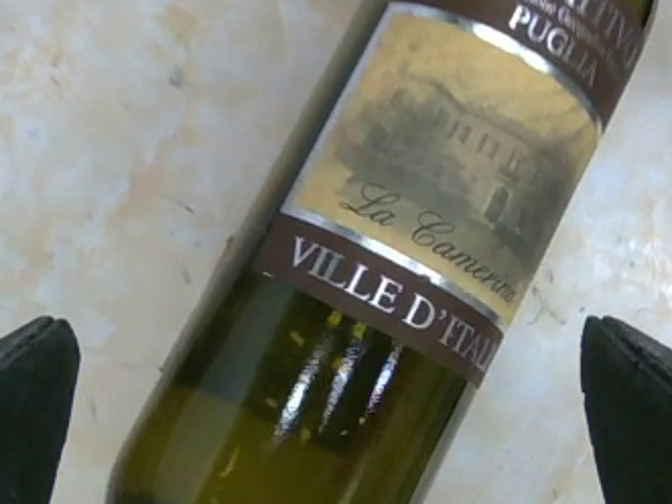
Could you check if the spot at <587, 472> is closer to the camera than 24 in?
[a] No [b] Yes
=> [b] Yes
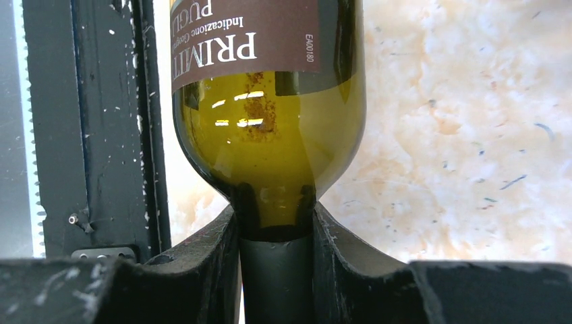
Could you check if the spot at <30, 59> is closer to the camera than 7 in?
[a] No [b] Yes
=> [a] No
